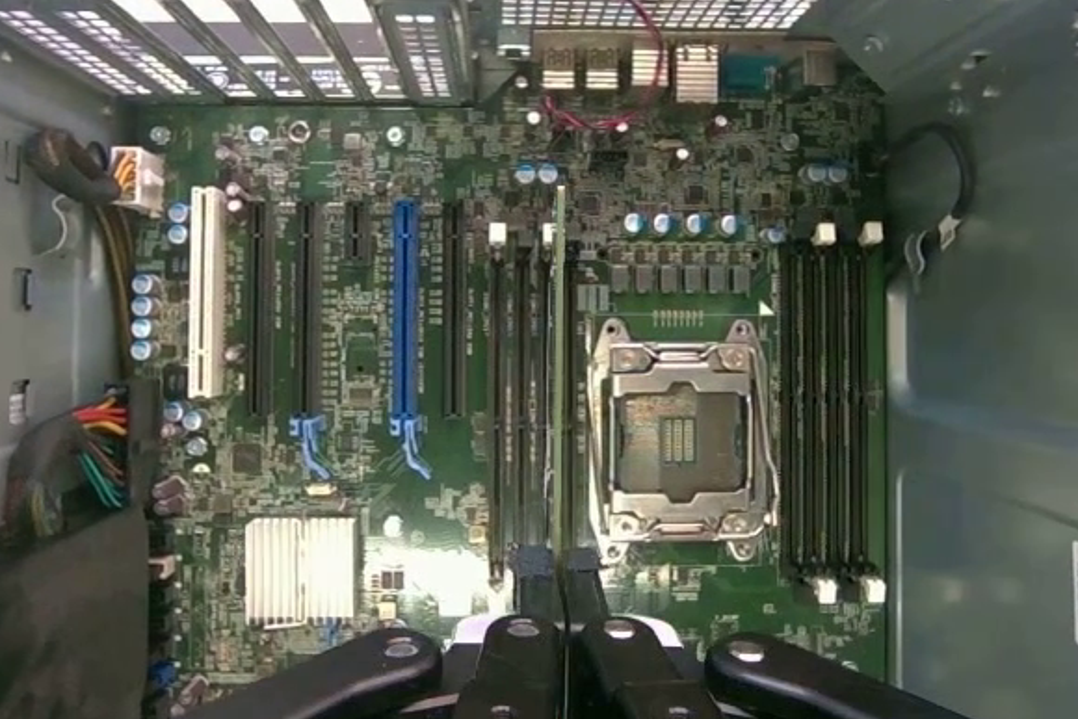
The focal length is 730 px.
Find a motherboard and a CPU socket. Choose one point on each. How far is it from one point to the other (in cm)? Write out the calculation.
Motherboard: at (448, 337), depth ~ 31.0 cm
CPU socket: at (683, 470), depth ~ 30.9 cm
Gap in the image plane ~ 11.4 cm
Depth gap = 31.0 - 30.9 = 0.1 cm
Straight-line distance = sqrt(gap in the image plane**2 + depth gap**2) = sqrt(11.4**2 + 0.1**2) = 11.4 cm
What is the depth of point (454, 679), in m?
0.093
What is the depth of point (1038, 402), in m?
0.228
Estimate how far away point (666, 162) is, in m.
0.316
